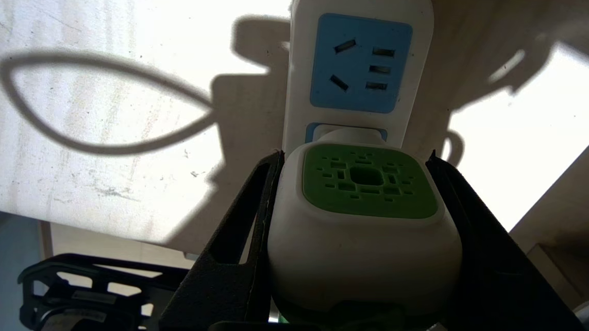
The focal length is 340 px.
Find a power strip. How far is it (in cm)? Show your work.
Position in the image: (361, 26)
Endpoints: (289, 65), (421, 75)
Size in pixels = √((421 - 289)² + (75 - 65)²) = 132 px
True size ≈ 4.5 cm
Depth = focal length · true size / size in pixels = 340 · 4.5 / 132 = 11.6 cm
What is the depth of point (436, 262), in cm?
7.3
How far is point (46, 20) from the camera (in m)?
0.14
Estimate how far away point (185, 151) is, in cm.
18.5
